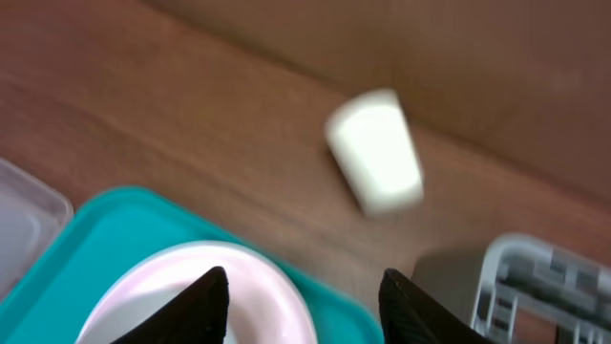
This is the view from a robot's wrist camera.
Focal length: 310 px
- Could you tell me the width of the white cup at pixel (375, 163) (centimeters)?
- Approximately 7.0 centimetres.
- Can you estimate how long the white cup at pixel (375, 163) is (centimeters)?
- close to 13.6 centimetres
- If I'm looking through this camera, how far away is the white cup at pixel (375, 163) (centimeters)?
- It's about 27.7 centimetres away.
